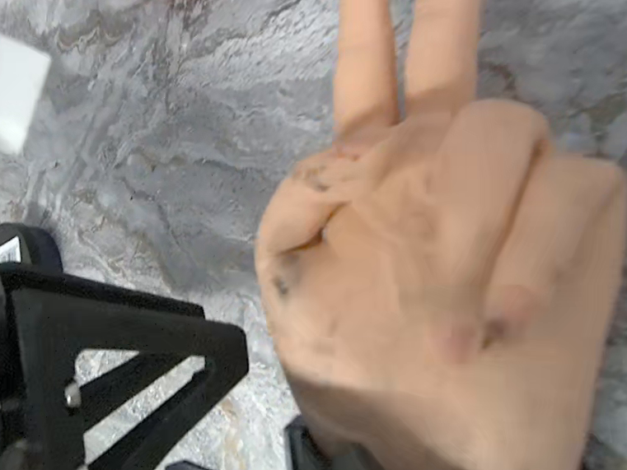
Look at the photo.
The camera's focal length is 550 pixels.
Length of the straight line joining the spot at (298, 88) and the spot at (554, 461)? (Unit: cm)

15.1 centimetres

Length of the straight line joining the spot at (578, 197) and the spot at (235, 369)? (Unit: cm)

11.3 centimetres

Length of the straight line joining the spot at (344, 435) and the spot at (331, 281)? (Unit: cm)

3.7 centimetres

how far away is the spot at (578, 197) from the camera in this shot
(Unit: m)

0.134 metres

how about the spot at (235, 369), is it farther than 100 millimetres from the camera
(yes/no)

yes

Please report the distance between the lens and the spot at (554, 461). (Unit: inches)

5.7 inches

